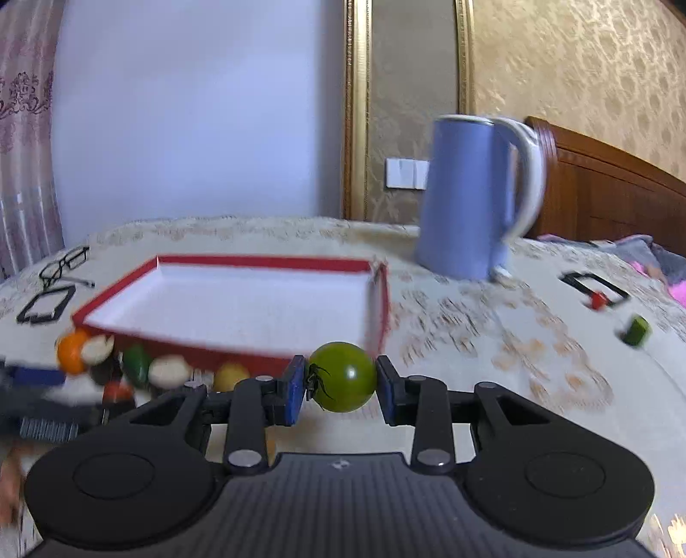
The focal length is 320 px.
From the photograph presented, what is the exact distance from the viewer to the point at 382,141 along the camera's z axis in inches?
34.73

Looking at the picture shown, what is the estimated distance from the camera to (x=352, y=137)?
2.820 ft

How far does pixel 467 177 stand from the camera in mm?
389

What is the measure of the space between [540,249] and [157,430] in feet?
2.30

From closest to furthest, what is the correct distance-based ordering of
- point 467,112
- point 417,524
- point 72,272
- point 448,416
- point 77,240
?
1. point 417,524
2. point 448,416
3. point 72,272
4. point 467,112
5. point 77,240

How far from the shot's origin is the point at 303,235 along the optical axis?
60.5cm

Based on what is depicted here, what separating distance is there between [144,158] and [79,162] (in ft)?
1.12

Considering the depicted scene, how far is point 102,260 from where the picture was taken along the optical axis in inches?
19.67

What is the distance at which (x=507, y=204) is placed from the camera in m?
0.39

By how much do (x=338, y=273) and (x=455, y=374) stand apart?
0.19 metres

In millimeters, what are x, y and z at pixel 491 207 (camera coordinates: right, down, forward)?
(198, -97, 392)

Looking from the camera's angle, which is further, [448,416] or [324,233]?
[324,233]

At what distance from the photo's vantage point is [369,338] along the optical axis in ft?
0.94

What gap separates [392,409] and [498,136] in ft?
1.30

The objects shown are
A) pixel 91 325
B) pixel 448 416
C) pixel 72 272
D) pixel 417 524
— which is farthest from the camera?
pixel 72 272

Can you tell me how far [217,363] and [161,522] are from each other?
20.6 centimetres

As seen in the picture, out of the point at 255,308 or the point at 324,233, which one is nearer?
the point at 255,308

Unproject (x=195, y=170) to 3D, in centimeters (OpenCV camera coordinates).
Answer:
(-49.6, -36.7, 96.2)

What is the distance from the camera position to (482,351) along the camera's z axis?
274mm

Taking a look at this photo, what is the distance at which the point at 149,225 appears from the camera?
706 millimetres

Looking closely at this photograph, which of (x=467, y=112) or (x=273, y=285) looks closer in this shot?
(x=273, y=285)

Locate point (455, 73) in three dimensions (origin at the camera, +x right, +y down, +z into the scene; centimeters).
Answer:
(34.7, -63.3, 80.1)

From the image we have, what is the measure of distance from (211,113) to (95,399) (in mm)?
982
